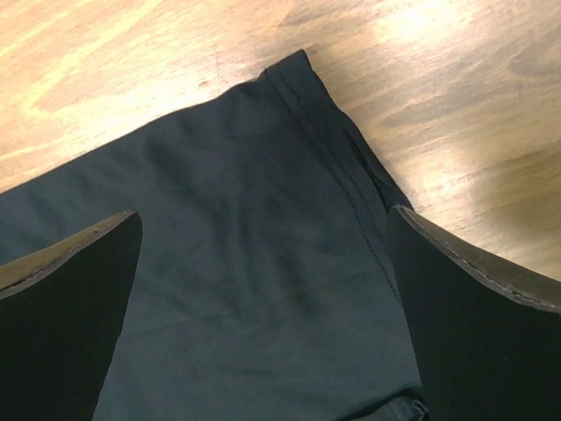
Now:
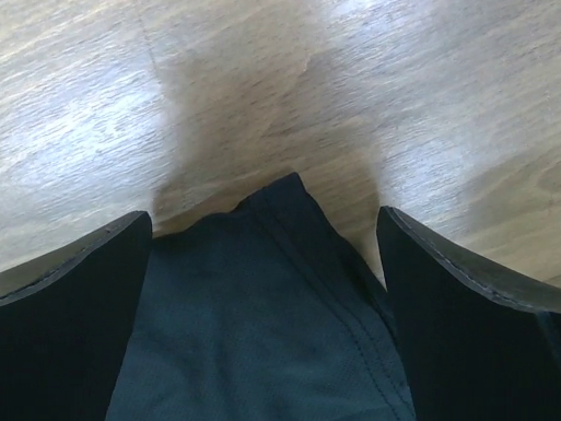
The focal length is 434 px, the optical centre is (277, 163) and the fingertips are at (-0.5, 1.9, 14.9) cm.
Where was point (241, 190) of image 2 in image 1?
[261, 66]
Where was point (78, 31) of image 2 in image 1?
out of view
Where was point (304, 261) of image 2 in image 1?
[311, 130]
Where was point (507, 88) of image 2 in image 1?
out of view
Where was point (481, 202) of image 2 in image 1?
[459, 83]
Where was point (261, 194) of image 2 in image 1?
[276, 70]
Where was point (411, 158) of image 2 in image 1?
[399, 44]
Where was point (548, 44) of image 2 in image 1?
out of view
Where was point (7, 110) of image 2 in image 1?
[94, 6]
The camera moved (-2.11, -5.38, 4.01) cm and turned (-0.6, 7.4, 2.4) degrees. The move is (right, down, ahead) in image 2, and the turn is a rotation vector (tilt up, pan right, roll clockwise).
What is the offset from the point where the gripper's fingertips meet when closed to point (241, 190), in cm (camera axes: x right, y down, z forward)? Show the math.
Same point in image 1: (261, 66)
Lens distortion: small
Without the rotation = (261, 66) rotated by (0.6, -7.4, -2.4) degrees = (200, 62)
Disparity in y = 62 - 190 = -128 px
Pixels from centre = 62 - 163 = -101 px
Depth = (focal length * move down - pixels from centre * move ahead) / disparity = (434 * (-5.38) - (-101) * 4.01) / (-128) = (-2334.92 - (-405.01)) / (-128) = -1929.91 / (-128) = 15.1 cm
Right of the camera = (x - centre x) * depth / focal length = (241 - 277) * 15.1 / 434 = -1.3 cm
Down from the camera = (y - centre y) * depth / focal length = (190 - 163) * 15.1 / 434 = 0.9 cm
From the fingertips = (right, down, depth) - fingertips = (-1.3, 0.9, 15.1) - (-0.5, 1.9, 14.9) = (-0.8, -1.0, 0.2) cm
Between the fingers? maybe
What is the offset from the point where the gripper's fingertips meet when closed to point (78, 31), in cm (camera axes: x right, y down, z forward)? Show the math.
Same point in image 1: out of view, so can't triangulate
Estimated depth: about 14.1 cm
Right of the camera: about -6.6 cm
Down from the camera: about -4.4 cm
From the fingertips = (right, down, depth) - fingertips = (-6.6, -4.4, 14.1) - (-0.5, 1.9, 14.9) = (-6.1, -6.3, -0.8) cm
Between the fingers? no
